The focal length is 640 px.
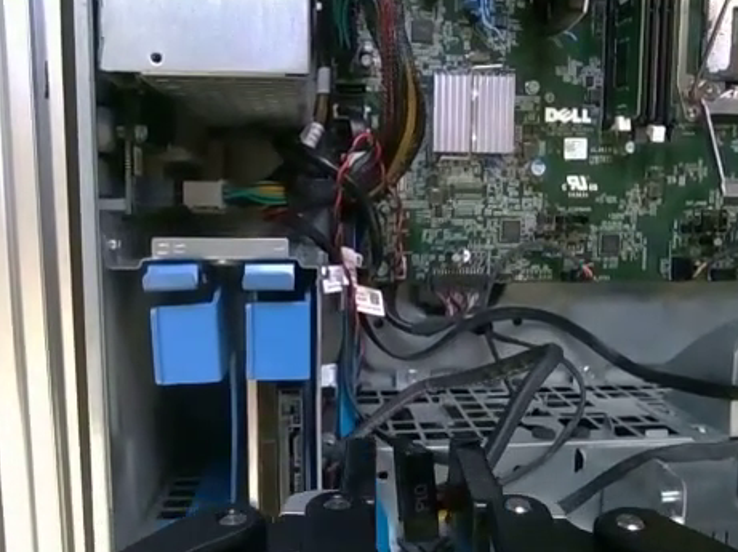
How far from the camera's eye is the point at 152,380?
263 mm

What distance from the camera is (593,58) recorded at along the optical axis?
345mm

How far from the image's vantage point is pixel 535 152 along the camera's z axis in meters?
0.35

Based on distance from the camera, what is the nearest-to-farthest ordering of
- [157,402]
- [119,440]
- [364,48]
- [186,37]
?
[186,37], [119,440], [157,402], [364,48]

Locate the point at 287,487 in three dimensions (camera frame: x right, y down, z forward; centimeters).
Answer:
(-2.9, 7.4, 22.1)

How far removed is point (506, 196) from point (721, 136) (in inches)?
5.11

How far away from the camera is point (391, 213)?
34.5 centimetres

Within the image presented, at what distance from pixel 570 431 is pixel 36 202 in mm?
301

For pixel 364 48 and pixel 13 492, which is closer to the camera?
pixel 364 48

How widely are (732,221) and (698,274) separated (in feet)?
0.12

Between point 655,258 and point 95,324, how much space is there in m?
0.30

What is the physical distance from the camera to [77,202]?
18.9 centimetres

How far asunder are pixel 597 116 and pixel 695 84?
0.184 feet

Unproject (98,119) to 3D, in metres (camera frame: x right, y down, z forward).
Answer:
(-0.084, -0.049, 0.194)

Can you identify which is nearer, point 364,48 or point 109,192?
point 109,192

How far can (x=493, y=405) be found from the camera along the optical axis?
334mm

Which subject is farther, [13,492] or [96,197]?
[13,492]

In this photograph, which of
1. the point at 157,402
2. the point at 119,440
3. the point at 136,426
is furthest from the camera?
the point at 157,402

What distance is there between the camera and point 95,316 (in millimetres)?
192

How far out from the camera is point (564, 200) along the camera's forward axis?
354 millimetres

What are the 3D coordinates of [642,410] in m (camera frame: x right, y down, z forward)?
(0.138, 0.068, 0.322)

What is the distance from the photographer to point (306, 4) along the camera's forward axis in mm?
190

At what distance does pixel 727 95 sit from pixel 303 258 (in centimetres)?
27.5
